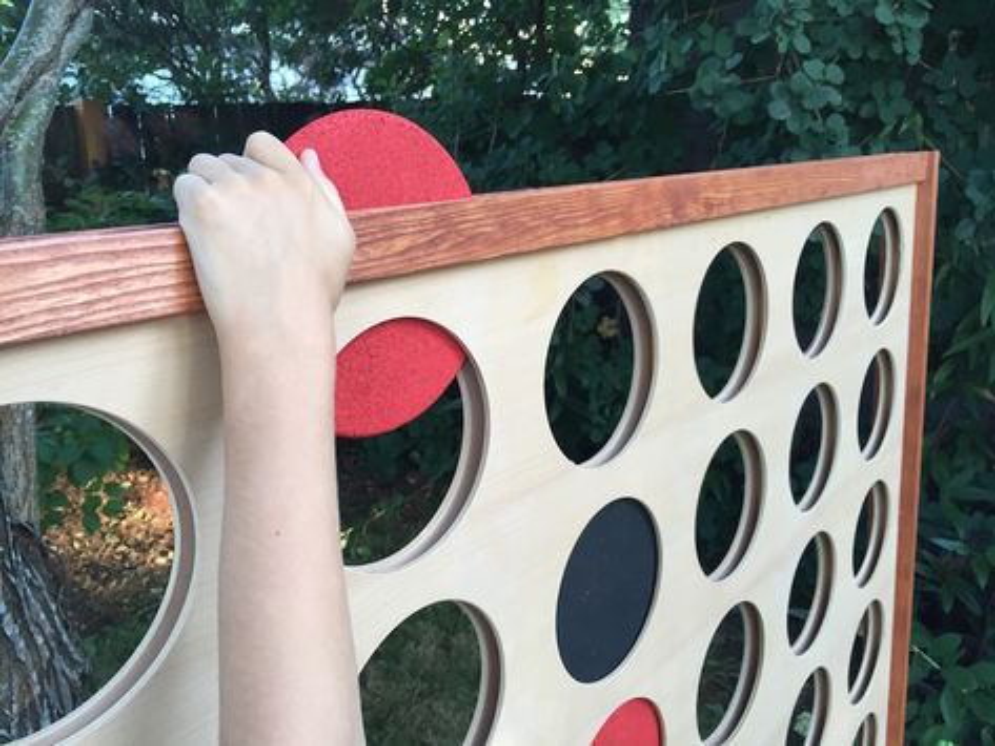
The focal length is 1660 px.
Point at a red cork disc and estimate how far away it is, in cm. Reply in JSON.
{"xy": [392, 345], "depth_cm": 75.6}
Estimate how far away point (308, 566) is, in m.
0.673
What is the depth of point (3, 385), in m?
0.622
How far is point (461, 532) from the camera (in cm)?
78.4
